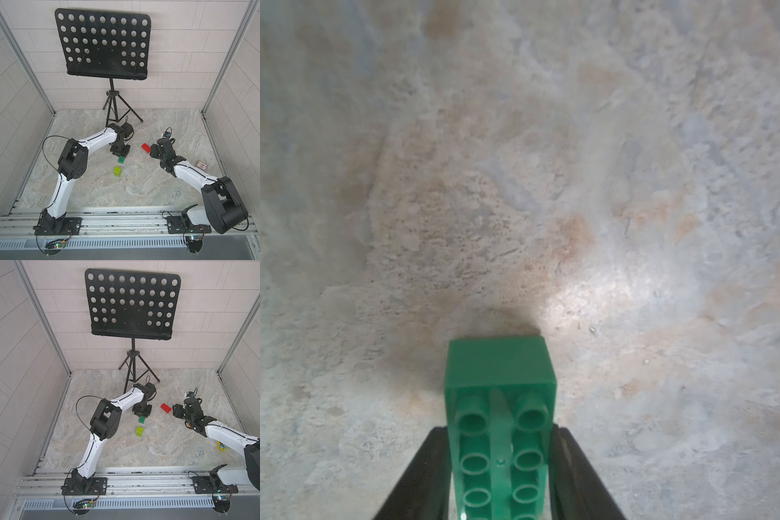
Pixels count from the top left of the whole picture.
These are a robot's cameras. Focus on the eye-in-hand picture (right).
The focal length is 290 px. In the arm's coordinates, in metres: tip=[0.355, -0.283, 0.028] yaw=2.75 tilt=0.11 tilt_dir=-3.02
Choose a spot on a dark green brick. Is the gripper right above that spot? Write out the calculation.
Dark green brick: pixel (502, 387)
Spot straight below the gripper: (503, 438)
Gap right in the image: about 0.000 m
Gap up in the image: about 0.027 m
Image right, in the arm's axes = (cos(yaw), sin(yaw)) = (cos(2.75), sin(2.75)) = (-0.924, 0.382)
Image up, in the arm's axes = (-sin(yaw), cos(yaw)) = (-0.382, -0.924)
Move = gap right * image right + gap up * image up = 0.000 * (-0.924, 0.382) + 0.027 * (-0.382, -0.924) = (-0.010, -0.025) m
Goal = tip + move = (0.355, -0.283) + (-0.010, -0.025) = (0.345, -0.308) m
Distance to move = sqrt((-0.010)^2 + (-0.025)^2) = 0.027 m
Lined up (within 0.02 m)? 0.027 >= 0.02, so no
